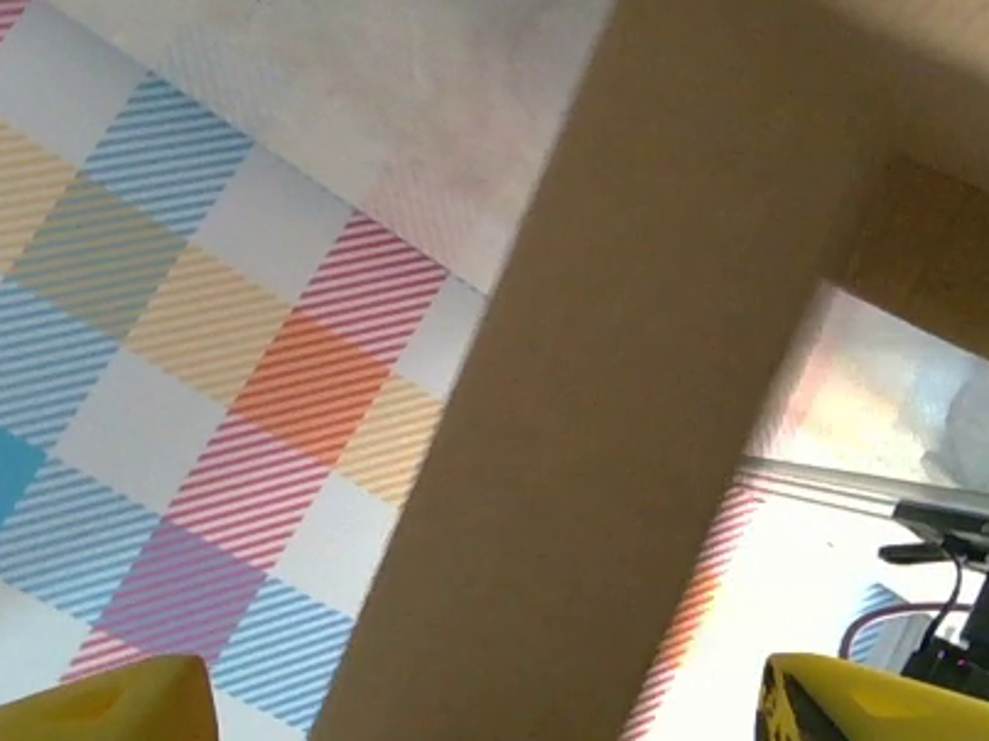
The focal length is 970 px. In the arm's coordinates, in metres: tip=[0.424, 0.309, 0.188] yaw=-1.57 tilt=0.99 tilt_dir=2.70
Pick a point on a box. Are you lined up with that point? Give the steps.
Box: pixel (928, 55)
Spot straight below the gripper: (482, 703)
Gap right in the picture ≈ 0.017 m
Gap up in the picture ≈ -0.094 m, after correcting for the viewing angle (in raw pixels, the point is above the landing spot)
Picture right, in the arm's axes = (cos(yaw), sin(yaw)) = (cos(-1.57), sin(-1.57)) = (0.001, -1.000)
Picture up, in the arm's axes = (-sin(yaw), cos(yaw)) = (1.000, 0.001)
Move = gap right × picture right + gap up × picture up = 0.017 × (0.001, -1.000) + (-0.094) × (1.000, 0.001) = (-0.094, -0.017) m
Goal = tip + move = (0.424, 0.309) + (-0.094, -0.017) = (0.330, 0.292) m
Length of the move = √((-0.094)² + (-0.017)²) = 0.096 m
Lined up (within 0.02 m)? 0.096 ≥ 0.02, so no
